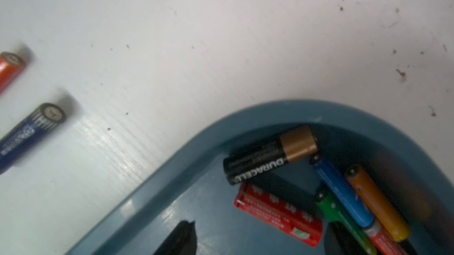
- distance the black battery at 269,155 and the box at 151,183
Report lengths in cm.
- 6.4cm
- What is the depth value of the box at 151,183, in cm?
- 6.5cm
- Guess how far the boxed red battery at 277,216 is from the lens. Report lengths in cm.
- 12.1cm
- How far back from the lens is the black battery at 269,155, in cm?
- 11.8cm
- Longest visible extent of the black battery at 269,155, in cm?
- 4.9cm
